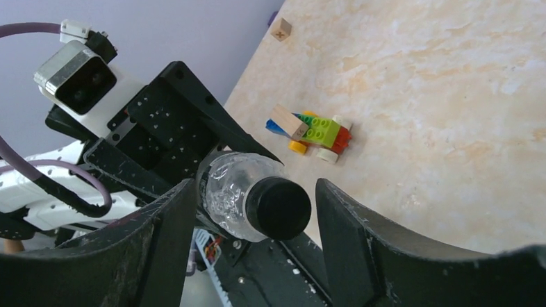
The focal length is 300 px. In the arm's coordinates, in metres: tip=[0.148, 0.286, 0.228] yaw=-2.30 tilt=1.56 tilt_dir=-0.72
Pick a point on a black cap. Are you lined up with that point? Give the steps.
Black cap: pixel (279, 208)
Going straight down, the gripper lands at: (256, 183)
Offset right in the image ≈ 0.006 m
Offset up in the image ≈ -0.013 m
Image right, in the arm's axes = (cos(yaw), sin(yaw)) = (cos(-2.30), sin(-2.30)) = (-0.666, -0.746)
Image up, in the arm's axes = (-sin(yaw), cos(yaw)) = (0.746, -0.666)
Move = offset right × image right + offset up × image up = 0.006 × (-0.666, -0.746) + (-0.013) × (0.746, -0.666) = (-0.014, 0.004) m
Goal = tip + move = (0.148, 0.286) + (-0.014, 0.004) = (0.134, 0.290) m
Distance to move = √((-0.014)² + 0.004²) = 0.015 m
Lined up (within 0.02 m)? 0.015 < 0.02, so yes
